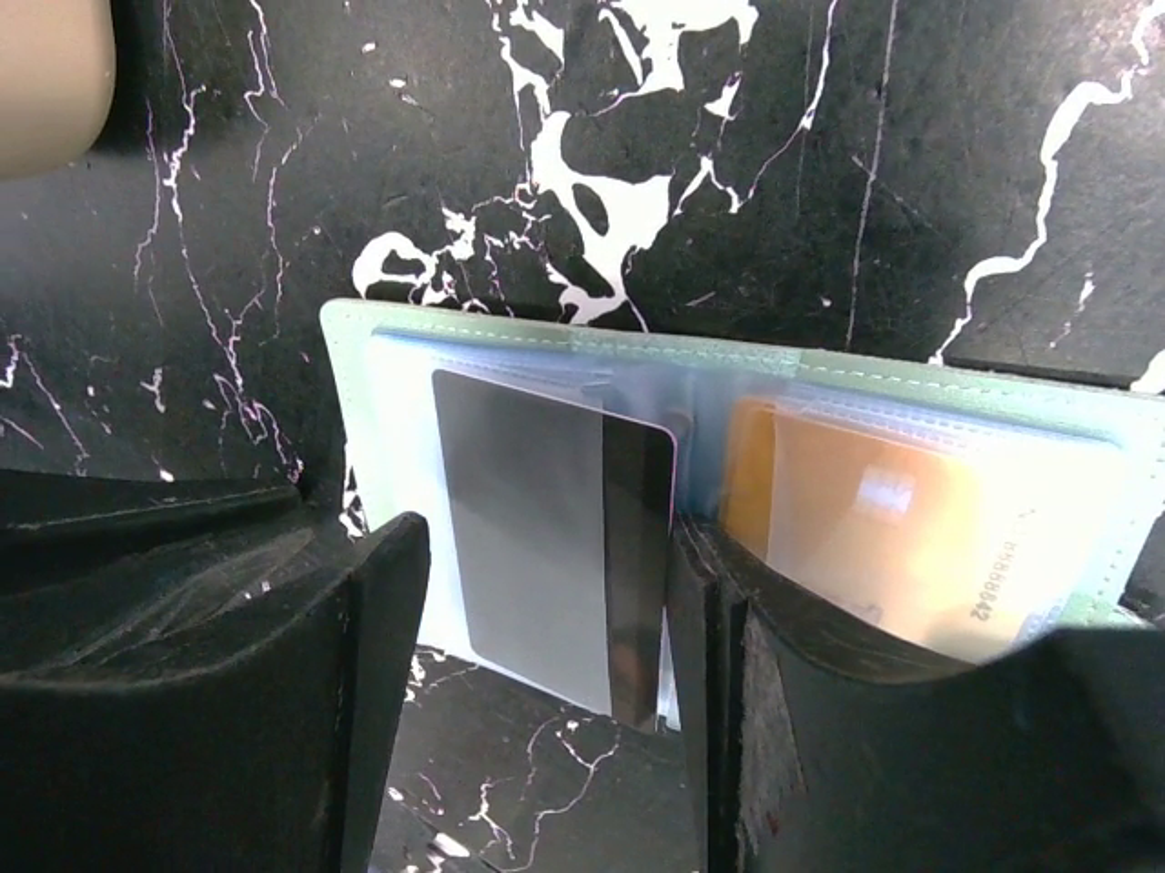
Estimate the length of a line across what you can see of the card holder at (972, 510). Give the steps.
True size ≈ 16.2 cm
Edges: (363, 497), (1126, 581)
Size in the image = sqrt((1126 - 363)^2 + (581 - 497)^2) = 768 px
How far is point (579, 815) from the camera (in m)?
0.226
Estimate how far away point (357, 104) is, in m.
0.136
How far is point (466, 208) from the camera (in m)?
0.138
